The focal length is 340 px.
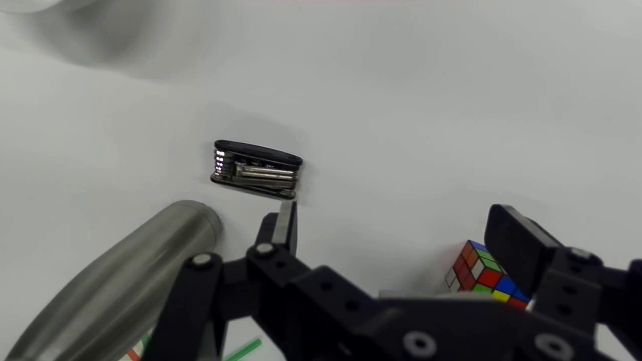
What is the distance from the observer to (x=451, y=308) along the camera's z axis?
88mm

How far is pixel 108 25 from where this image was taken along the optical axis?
1.107 ft

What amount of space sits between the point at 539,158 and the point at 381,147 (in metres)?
0.150

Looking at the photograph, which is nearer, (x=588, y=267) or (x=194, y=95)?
(x=588, y=267)

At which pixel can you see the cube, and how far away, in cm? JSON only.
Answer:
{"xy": [483, 271], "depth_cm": 31.9}

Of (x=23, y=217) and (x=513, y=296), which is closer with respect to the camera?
(x=513, y=296)

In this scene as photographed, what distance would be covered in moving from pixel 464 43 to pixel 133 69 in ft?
1.054

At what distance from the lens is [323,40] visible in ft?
1.058

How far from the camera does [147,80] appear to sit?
35.1cm

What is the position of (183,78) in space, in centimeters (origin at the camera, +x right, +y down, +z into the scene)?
(-13.9, -10.3, 34.6)

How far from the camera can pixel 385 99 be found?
332 mm

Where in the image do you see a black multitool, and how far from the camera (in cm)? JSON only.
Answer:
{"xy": [256, 169], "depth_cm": 33.4}

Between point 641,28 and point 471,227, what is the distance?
0.220m

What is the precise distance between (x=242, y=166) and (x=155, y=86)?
4.99 inches

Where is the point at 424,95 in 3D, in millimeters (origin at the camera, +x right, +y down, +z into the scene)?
(98, -81, 328)

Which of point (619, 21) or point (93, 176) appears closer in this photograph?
point (619, 21)

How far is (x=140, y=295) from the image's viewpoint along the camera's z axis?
0.883 ft

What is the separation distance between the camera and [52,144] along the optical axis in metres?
0.383

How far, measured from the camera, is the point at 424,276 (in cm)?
38.8
